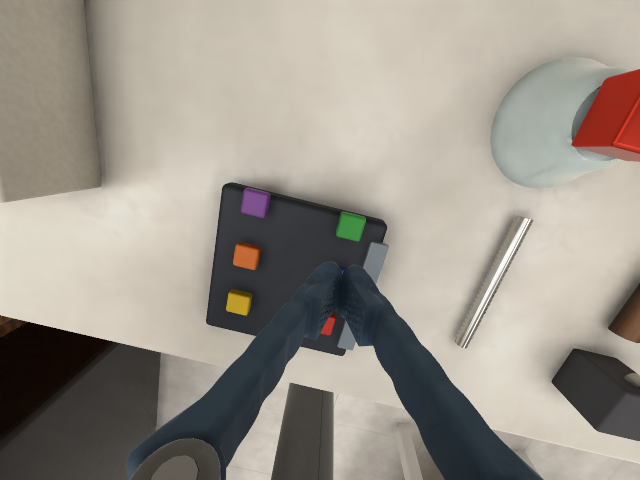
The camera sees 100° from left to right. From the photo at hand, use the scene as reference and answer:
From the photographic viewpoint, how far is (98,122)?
0.943 ft

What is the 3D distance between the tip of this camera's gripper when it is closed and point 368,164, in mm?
162

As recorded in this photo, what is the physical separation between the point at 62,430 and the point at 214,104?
1.304 metres

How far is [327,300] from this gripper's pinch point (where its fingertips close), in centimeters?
3.3

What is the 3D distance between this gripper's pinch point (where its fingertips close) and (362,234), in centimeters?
12.1

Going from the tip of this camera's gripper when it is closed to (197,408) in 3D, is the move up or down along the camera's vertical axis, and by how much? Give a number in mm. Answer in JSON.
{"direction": "down", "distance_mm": 17}

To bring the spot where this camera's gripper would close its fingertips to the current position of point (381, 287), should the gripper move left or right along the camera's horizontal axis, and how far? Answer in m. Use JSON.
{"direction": "right", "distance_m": 0.063}

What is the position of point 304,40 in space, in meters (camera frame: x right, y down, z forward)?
(-0.015, -0.188, 0.254)

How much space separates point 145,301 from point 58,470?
1.193 metres

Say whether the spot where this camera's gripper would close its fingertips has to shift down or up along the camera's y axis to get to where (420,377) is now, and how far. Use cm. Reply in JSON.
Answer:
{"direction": "down", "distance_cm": 2.0}

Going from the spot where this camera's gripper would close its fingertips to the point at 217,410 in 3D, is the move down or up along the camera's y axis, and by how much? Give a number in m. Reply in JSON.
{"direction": "down", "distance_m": 0.018}

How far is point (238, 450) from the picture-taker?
178.5 cm

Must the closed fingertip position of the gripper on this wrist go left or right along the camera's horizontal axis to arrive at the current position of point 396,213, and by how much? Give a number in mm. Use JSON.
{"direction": "right", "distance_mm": 73}

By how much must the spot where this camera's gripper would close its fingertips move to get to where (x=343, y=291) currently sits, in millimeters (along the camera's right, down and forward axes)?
(1, 2, -12)

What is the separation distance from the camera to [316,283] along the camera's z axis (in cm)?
14.9

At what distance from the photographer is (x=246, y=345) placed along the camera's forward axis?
37.1cm

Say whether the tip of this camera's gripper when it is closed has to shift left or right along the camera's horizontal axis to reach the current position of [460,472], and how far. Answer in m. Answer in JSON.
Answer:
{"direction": "right", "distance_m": 0.027}

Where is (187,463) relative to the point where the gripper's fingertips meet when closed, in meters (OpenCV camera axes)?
(-0.041, 0.019, -0.116)

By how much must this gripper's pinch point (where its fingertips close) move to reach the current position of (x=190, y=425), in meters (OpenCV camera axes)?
(-0.046, 0.019, -0.105)

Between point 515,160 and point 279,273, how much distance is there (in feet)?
0.873
